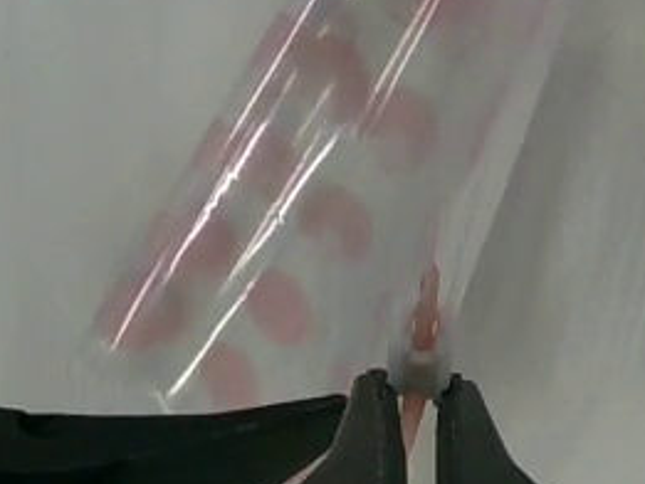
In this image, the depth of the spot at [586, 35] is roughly 24 centimetres.
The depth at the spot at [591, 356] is 26 centimetres.
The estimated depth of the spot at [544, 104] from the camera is 25 centimetres.
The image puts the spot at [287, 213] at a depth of 32 centimetres.
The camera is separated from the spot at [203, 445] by 21 centimetres.
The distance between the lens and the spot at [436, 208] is 29 centimetres.
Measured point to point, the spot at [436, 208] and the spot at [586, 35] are 7 centimetres apart.
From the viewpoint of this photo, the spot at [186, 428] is 21 centimetres away.
